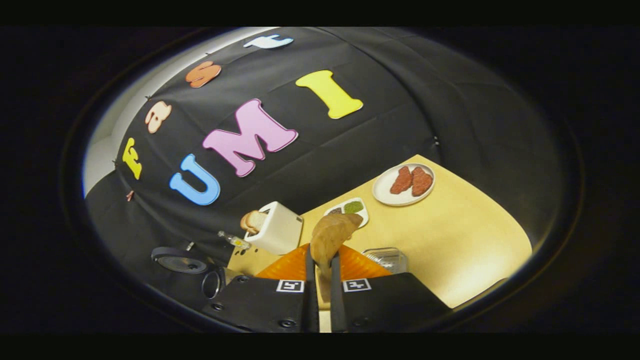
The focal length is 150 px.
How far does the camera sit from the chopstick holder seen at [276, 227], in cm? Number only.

48

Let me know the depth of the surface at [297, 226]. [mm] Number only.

576

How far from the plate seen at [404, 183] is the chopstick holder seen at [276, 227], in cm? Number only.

44

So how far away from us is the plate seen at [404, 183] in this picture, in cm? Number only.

41

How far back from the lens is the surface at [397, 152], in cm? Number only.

62

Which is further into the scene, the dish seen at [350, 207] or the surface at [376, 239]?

dish seen at [350, 207]

